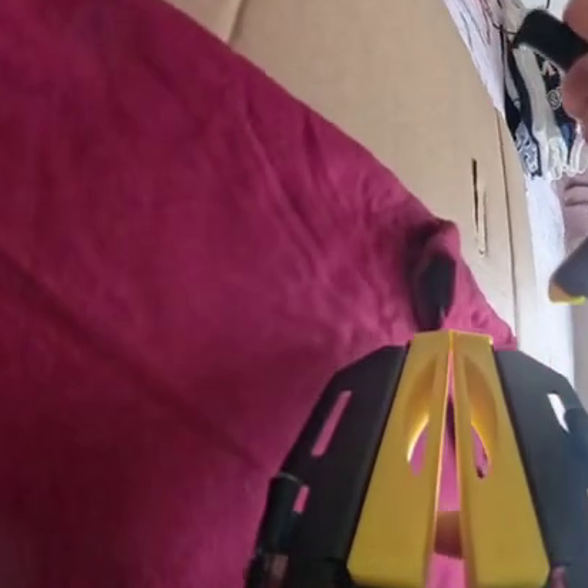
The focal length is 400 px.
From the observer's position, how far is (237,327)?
0.606 feet

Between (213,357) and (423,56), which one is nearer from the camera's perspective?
(213,357)

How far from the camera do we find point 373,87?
32.9 cm

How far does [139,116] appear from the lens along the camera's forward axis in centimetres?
15.1

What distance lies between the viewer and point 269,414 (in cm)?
18.9

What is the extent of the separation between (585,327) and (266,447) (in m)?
3.193

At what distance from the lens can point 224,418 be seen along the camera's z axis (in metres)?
0.171

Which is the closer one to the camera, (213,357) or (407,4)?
(213,357)

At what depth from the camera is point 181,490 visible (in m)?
0.144

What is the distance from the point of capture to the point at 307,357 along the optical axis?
215 mm

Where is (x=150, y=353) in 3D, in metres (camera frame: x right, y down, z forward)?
(-0.054, 0.020, 0.148)

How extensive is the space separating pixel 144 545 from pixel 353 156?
9.28 inches

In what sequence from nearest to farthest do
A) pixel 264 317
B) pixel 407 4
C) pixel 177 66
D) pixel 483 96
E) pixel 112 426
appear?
pixel 112 426, pixel 177 66, pixel 264 317, pixel 407 4, pixel 483 96

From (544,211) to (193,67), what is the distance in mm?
1862

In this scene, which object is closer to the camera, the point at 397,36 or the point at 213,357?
the point at 213,357

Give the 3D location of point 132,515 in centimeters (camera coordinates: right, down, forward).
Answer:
(-6.1, 7.1, 12.4)

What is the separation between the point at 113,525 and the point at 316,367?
12.9 cm

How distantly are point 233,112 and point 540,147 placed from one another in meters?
1.294

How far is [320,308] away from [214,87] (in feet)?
0.417

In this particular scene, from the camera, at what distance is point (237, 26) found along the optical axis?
0.680 feet

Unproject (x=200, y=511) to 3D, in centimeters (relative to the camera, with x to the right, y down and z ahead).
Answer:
(-4.2, 8.1, 14.6)

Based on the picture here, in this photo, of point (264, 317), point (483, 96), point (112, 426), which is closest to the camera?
point (112, 426)

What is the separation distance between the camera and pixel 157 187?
0.521ft
